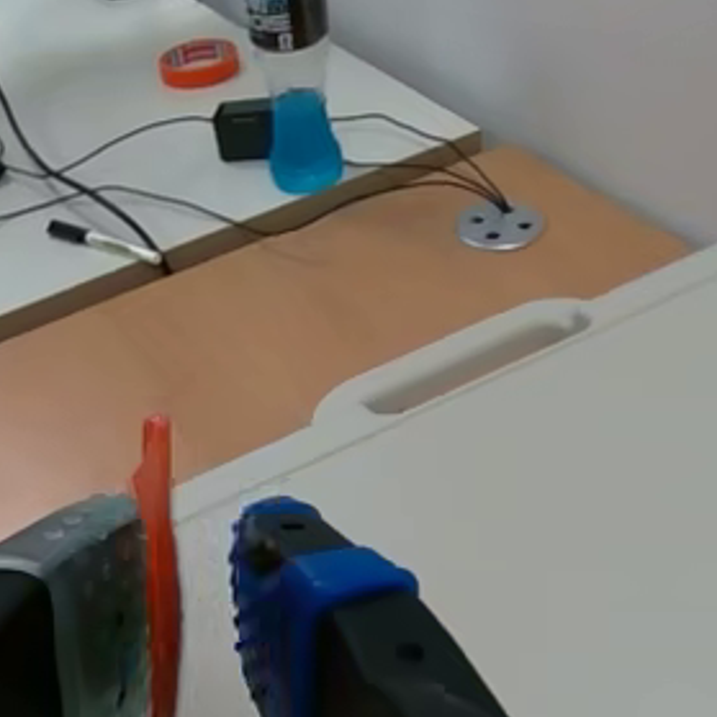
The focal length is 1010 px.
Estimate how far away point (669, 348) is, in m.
0.399
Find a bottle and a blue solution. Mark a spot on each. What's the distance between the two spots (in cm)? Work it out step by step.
Bottle: at (289, 19), depth ~ 82.0 cm
Blue solution: at (307, 158), depth ~ 92.5 cm
Difference across the image ~ 8.0 cm
Depth difference = 92.5 - 82.0 = 10.5 cm
Straight-line distance = sqrt(difference across the image**2 + depth difference**2) = sqrt(8.0**2 + 10.5**2) = 13.2 cm
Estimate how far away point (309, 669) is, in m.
0.097
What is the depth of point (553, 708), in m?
0.299
